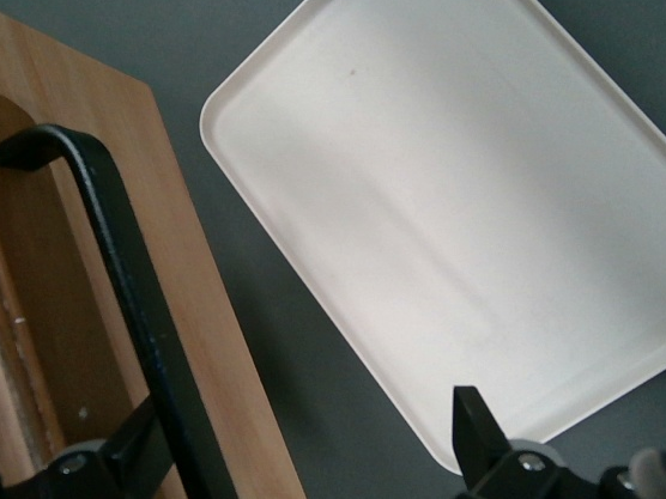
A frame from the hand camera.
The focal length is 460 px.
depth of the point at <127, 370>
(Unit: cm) 14.9 cm
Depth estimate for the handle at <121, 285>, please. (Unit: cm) 11.8 cm
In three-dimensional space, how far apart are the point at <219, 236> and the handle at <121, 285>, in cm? 30.4 cm
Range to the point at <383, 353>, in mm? 378 mm
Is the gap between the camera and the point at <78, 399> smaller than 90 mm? no
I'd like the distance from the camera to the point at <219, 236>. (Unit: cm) 41.8 cm
